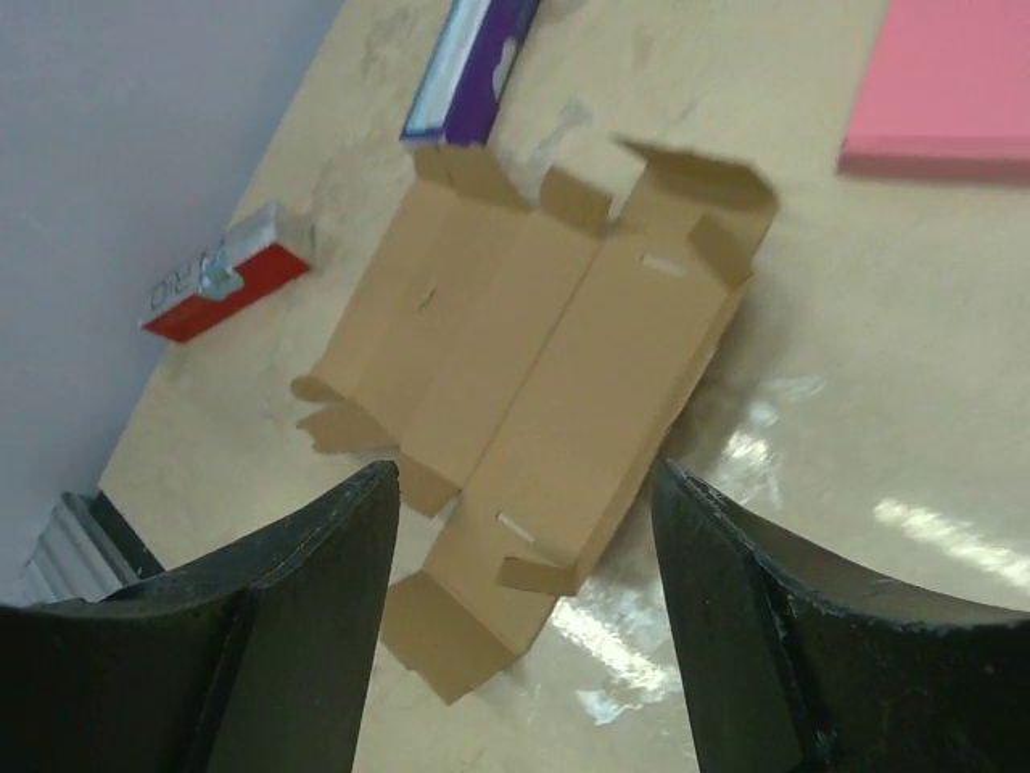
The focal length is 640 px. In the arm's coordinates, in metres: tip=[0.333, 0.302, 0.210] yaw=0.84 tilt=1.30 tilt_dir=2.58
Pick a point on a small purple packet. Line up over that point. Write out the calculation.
Small purple packet: pixel (456, 105)
Where the gripper would land: (735, 559)
Offset right in the picture ~ -0.141 m
Offset up in the picture ~ 0.314 m
Picture right, in the arm's axes = (cos(yaw), sin(yaw)) = (cos(0.84), sin(0.84)) = (0.667, 0.745)
Picture up, in the arm's axes = (-sin(yaw), cos(yaw)) = (-0.745, 0.667)
Move = offset right * picture right + offset up * picture up = -0.141 * (0.667, 0.745) + 0.314 * (-0.745, 0.667) = (-0.328, 0.104) m
New position = tip + move = (0.333, 0.302) + (-0.328, 0.104) = (0.005, 0.406) m
Distance to move = sqrt((-0.328)**2 + 0.104**2) = 0.344 m
Already lined up (within 0.02 m)? 0.344 >= 0.02, so no
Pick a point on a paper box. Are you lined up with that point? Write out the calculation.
Paper box: pixel (942, 108)
Where the gripper would land: (735, 559)
Offset right in the picture ~ 0.126 m
Offset up in the picture ~ 0.188 m
Picture right, in the arm's axes = (cos(yaw), sin(yaw)) = (cos(0.84), sin(0.84)) = (0.667, 0.745)
Picture up, in the arm's axes = (-sin(yaw), cos(yaw)) = (-0.745, 0.667)
Move = offset right * picture right + offset up * picture up = 0.126 * (0.667, 0.745) + 0.188 * (-0.745, 0.667) = (-0.056, 0.219) m
New position = tip + move = (0.333, 0.302) + (-0.056, 0.219) = (0.277, 0.521) m
Distance to move = sqrt((-0.056)**2 + 0.219**2) = 0.226 m
Lined up (within 0.02 m)? 0.226 >= 0.02, so no
